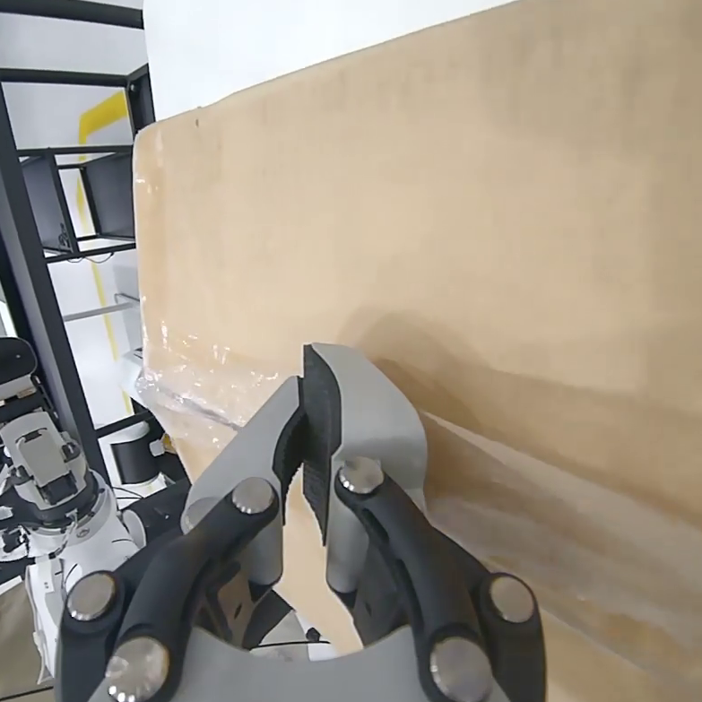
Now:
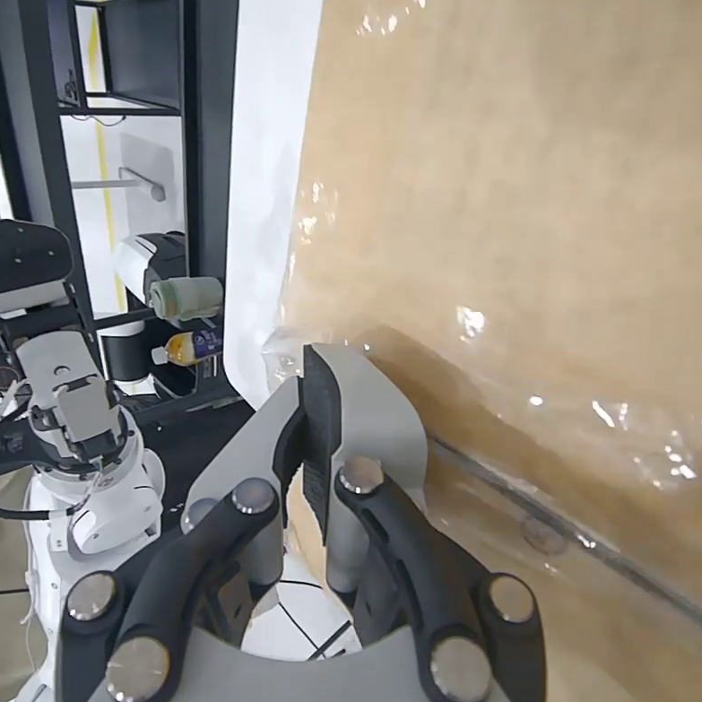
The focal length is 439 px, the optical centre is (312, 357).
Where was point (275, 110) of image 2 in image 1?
hidden
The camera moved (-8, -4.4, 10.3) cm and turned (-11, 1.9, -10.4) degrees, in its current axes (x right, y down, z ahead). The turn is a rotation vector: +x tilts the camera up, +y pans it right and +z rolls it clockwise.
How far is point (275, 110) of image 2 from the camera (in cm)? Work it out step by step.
Match in image 1: hidden, so can't triangulate
Estimated depth ~ 38.5 cm
